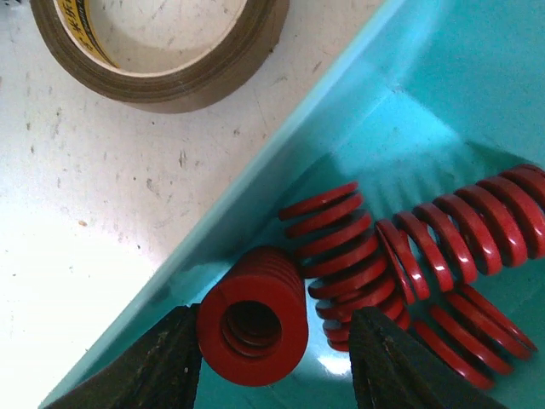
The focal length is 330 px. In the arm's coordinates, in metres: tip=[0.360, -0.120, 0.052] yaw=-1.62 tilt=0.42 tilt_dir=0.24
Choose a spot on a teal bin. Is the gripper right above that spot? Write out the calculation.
Teal bin: at (428, 106)
Spot straight below the gripper: (280, 325)
Error right in the picture ≈ 0.051 m
Error up in the picture ≈ 0.069 m
Picture right, in the arm's axes = (cos(yaw), sin(yaw)) = (cos(-1.62), sin(-1.62)) = (-0.049, -0.999)
Picture up, in the arm's axes = (-sin(yaw), cos(yaw)) = (0.999, -0.049)
Move = error right * picture right + error up * picture up = 0.051 * (-0.049, -0.999) + 0.069 * (0.999, -0.049) = (0.066, -0.054) m
New position = tip + move = (0.360, -0.120) + (0.066, -0.054) = (0.426, -0.174) m
Distance to move = sqrt(0.066^2 + (-0.054)^2) = 0.085 m
Lined up (within 0.02 m)? 0.085 >= 0.02, so no
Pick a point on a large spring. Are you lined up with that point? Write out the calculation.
Large spring: at (341, 255)
Spot straight below the gripper: (280, 325)
Error right in the picture ≈ 0.018 m
Error up in the picture ≈ 0.019 m
Picture right, in the arm's axes = (cos(yaw), sin(yaw)) = (cos(-1.62), sin(-1.62)) = (-0.049, -0.999)
Picture up, in the arm's axes = (-sin(yaw), cos(yaw)) = (0.999, -0.049)
Move = error right * picture right + error up * picture up = 0.018 * (-0.049, -0.999) + 0.019 * (0.999, -0.049) = (0.018, -0.019) m
New position = tip + move = (0.360, -0.120) + (0.018, -0.019) = (0.378, -0.139) m
Distance to move = sqrt(0.018^2 + (-0.019)^2) = 0.026 m
Lined up (within 0.02 m)? 0.026 >= 0.02, so no
